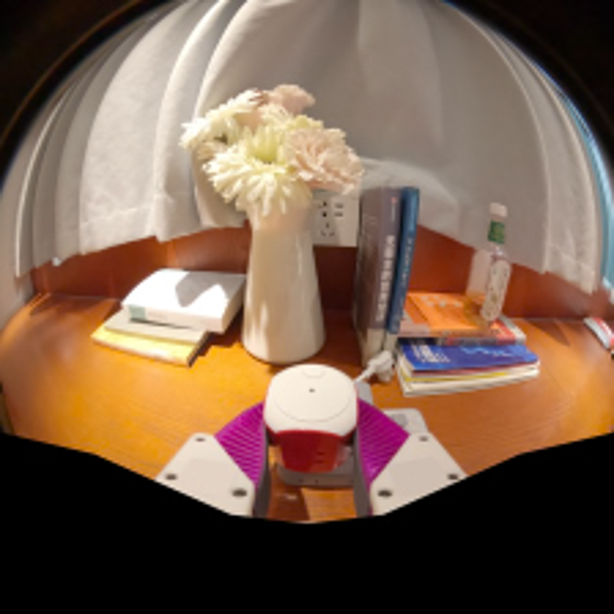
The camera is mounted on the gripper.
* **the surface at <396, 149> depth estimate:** 14.1 in
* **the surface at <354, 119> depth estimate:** 13.2 in
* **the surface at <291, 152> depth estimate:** 7.3 in
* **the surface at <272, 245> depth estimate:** 11.5 in
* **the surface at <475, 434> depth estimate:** 7.8 in
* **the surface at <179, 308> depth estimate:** 13.9 in
